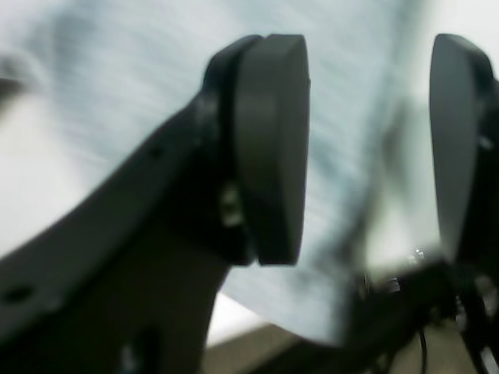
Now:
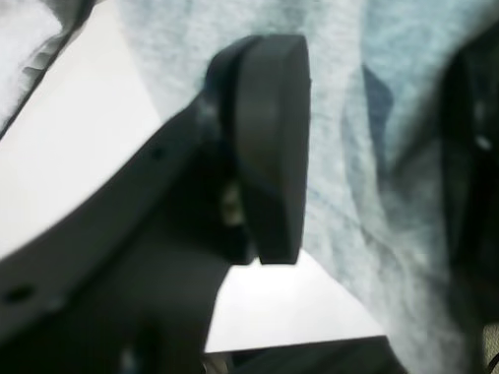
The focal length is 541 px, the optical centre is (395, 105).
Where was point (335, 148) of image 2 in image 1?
hidden
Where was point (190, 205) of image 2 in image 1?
on the gripper
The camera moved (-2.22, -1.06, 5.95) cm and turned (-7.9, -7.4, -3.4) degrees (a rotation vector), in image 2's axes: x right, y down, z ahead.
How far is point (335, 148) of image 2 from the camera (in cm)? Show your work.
Match in image 1: hidden, so can't triangulate
Depth ~ 12.3 cm
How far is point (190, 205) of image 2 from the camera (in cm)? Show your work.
Match in image 1: it moves with the camera, so can't triangulate
Depth ~ 7.9 cm
